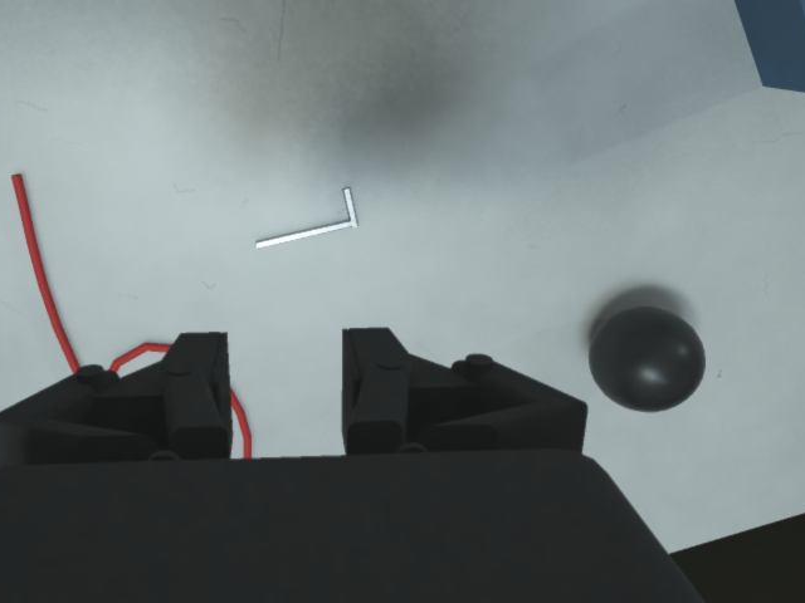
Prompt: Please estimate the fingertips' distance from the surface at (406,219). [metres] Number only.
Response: 0.14

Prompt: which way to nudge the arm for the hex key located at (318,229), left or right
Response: right

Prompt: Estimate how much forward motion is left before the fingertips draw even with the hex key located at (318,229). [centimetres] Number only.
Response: 13

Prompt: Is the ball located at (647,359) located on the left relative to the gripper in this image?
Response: No

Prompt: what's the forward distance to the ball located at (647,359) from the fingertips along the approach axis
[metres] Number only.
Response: 0.09

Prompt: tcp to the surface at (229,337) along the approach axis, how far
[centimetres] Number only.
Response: 14

